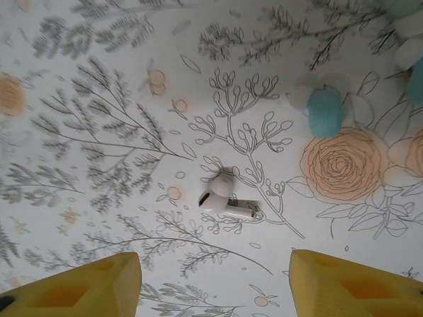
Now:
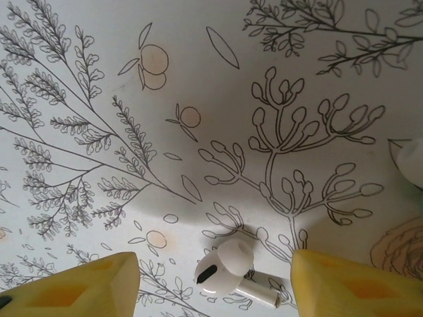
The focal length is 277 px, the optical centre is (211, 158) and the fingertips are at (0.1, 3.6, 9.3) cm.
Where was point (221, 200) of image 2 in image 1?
[207, 154]
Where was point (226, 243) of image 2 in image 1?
[214, 180]
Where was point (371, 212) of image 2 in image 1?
[291, 139]
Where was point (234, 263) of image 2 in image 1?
[219, 188]
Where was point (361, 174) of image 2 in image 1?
[278, 116]
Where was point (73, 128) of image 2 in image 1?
[116, 129]
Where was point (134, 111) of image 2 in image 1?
[150, 110]
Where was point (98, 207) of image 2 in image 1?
[135, 179]
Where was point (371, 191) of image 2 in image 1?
[286, 126]
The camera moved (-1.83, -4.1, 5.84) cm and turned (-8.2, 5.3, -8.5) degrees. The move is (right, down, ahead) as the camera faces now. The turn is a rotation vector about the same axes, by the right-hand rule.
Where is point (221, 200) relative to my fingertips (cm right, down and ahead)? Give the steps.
In image 1: (207, 154)
Lens distortion: small
Corrected for the turn = (207, 154) rotated by (8.2, -5.3, 8.5) degrees = (185, 111)
Disparity in y = 111 - 200 = -89 px
Pixels from centre = 111 - 158 = -47 px
Depth = (focal length · move down - pixels from centre · move ahead) / disparity = (277 · (-4.1) - (-47) · 5.84) / (-89) = (-1135.7 - (-274.48)) / (-89) = -861.22 / (-89) = 9.7 cm
Right of the camera = (x - centre x) · depth / focal length = (221 - 211) · 9.7 / 277 = 0.4 cm
Down from the camera = (y - centre y) · depth / focal length = (200 - 158) · 9.7 / 277 = 1.5 cm
Offset = (right, down, depth) - fingertips = (0.4, 1.5, 9.7) - (0.1, 3.6, 9.3) = (0.3, -2.1, 0.4) cm
Between the fingers? maybe
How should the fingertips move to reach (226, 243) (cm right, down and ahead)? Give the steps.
In image 1: (214, 180)
Lens distortion: small
Corrected for the turn = (214, 180) rotated by (8.2, -5.3, 8.5) degrees = (188, 139)
Disparity in y = 139 - 243 = -104 px
Pixels from centre = 139 - 158 = -19 px
Depth = (focal length · move down - pixels from centre · move ahead) / disparity = (277 · (-4.1) - (-19) · 5.84) / (-104) = (-1135.7 - (-110.96)) / (-104) = -1024.74 / (-104) = 9.9 cm
Right of the camera = (x - centre x) · depth / focal length = (226 - 211) · 9.9 / 277 = 0.5 cm
Down from the camera = (y - centre y) · depth / focal length = (243 - 158) · 9.9 / 277 = 3.0 cm
Offset = (right, down, depth) - fingertips = (0.5, 3.0, 9.9) - (0.1, 3.6, 9.3) = (0.4, -0.6, 0.6) cm
Between the fingers? maybe
